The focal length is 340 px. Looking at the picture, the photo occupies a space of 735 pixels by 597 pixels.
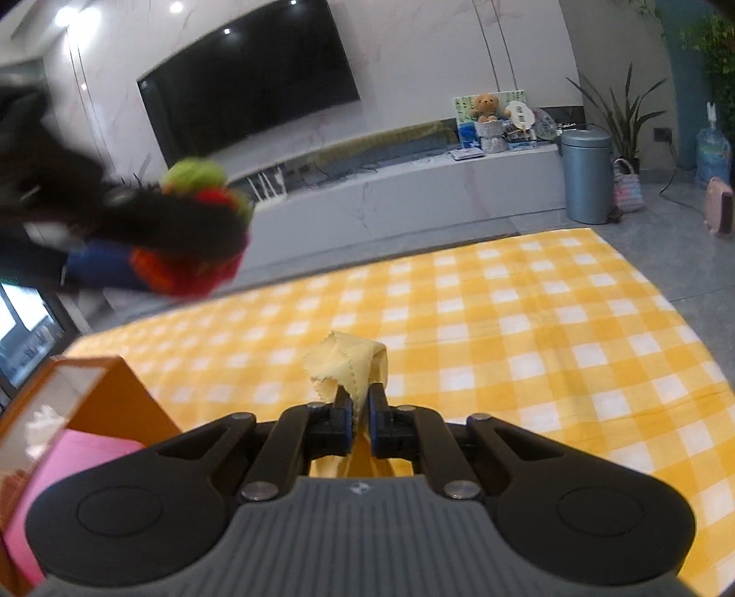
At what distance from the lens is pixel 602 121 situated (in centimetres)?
127.8

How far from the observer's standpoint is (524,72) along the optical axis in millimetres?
1244

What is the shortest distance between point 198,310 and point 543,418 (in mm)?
531

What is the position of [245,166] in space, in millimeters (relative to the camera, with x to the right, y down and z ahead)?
(-651, -792, 1708)

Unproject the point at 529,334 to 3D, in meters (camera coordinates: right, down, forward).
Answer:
(0.150, 0.021, 0.282)

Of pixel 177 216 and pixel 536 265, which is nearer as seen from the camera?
pixel 177 216

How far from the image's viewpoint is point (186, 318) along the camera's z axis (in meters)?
0.531

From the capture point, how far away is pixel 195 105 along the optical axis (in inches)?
56.14

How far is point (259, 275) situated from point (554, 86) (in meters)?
1.816

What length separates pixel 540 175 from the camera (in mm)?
1310

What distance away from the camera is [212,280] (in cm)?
9.6

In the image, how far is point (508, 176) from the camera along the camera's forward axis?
4.417 ft

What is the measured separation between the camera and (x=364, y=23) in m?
1.215

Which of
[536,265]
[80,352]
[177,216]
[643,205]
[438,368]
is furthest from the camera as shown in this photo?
[643,205]

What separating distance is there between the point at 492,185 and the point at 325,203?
0.768 metres

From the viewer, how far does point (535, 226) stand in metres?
1.308

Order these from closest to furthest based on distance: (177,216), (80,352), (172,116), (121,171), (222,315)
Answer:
(177,216), (222,315), (80,352), (172,116), (121,171)

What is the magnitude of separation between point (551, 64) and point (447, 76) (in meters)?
0.563

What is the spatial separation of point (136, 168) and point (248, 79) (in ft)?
3.307

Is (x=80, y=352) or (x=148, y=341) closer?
(x=148, y=341)

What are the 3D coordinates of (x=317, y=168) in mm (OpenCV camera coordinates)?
(-239, -741, 1687)

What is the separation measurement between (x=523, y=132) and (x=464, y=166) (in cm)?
37.6

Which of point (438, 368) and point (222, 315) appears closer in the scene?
point (438, 368)
